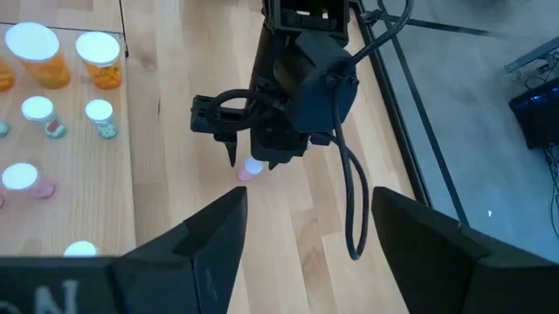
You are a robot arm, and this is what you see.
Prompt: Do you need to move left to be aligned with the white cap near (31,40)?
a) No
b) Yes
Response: b

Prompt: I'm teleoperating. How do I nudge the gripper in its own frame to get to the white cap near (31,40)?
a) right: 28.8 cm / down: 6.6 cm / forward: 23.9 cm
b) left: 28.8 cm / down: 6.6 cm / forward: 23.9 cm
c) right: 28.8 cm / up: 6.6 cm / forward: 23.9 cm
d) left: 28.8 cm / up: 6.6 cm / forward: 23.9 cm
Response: d

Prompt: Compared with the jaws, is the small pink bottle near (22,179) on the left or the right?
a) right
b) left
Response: b

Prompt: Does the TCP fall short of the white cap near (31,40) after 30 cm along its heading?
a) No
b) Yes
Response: a

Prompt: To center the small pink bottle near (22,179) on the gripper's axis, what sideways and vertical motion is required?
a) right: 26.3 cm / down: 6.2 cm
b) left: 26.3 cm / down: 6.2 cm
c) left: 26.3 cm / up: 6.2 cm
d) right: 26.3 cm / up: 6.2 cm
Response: b

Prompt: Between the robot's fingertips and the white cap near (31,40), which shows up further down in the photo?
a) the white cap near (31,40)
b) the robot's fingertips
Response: b

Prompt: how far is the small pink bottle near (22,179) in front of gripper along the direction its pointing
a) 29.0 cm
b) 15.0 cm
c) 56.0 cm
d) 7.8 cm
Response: b

